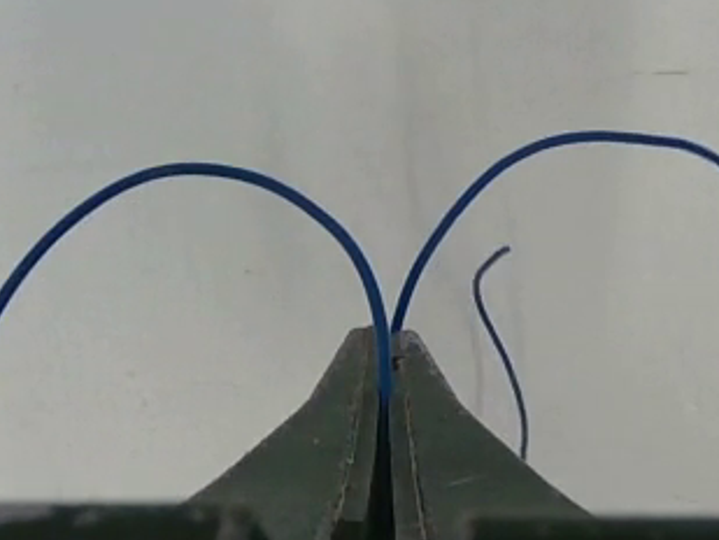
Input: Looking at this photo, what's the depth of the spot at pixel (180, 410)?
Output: It's roughly 315 mm from the lens.
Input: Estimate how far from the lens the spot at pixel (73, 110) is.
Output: It's 311 mm away.
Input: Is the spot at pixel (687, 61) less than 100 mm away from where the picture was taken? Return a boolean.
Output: False
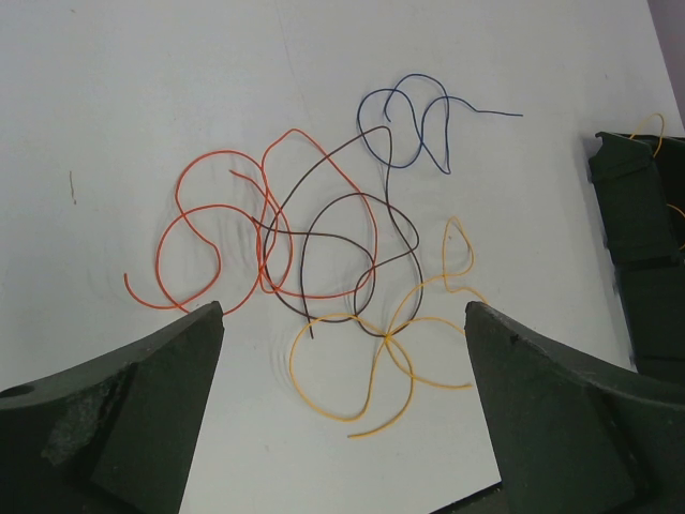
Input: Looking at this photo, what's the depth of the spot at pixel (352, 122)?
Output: It's roughly 412 mm from the lens.
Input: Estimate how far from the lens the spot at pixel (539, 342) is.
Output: It's 103 mm away.
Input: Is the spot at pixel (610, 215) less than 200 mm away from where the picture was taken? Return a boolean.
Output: False
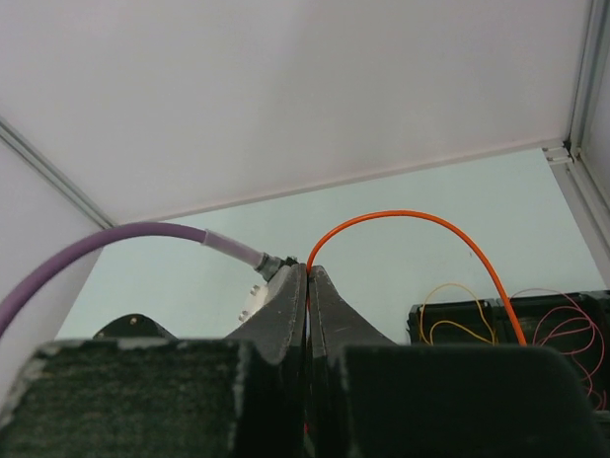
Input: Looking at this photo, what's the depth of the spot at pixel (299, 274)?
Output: It's roughly 128 mm from the lens.
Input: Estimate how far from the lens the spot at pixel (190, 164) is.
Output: It's 926 mm away.
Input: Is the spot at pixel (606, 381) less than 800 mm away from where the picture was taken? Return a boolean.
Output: True
